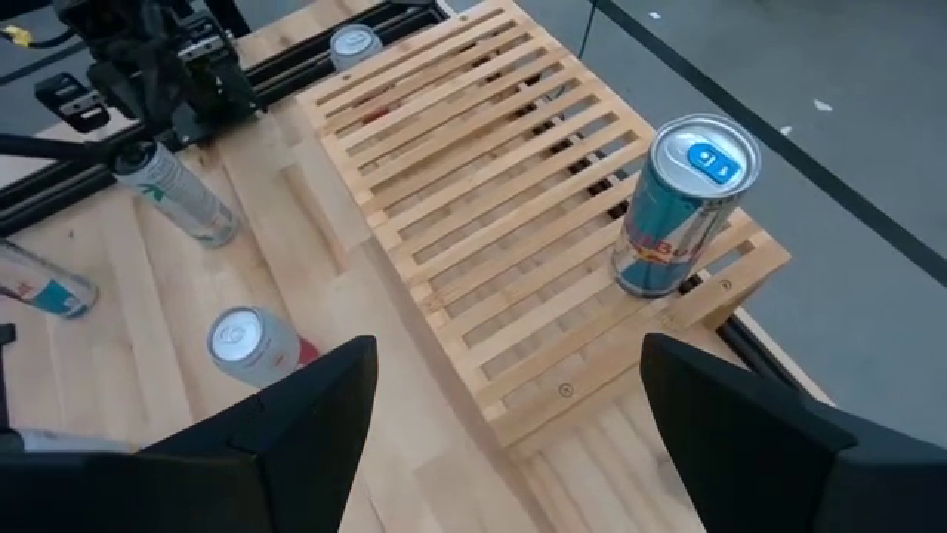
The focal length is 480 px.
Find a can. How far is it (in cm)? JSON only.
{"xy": [258, 348], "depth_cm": 42.3}
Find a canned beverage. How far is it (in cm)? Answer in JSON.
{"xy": [702, 165], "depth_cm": 23.7}
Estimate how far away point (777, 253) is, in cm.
35.9
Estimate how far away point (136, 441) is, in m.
0.521
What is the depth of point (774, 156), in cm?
159.8
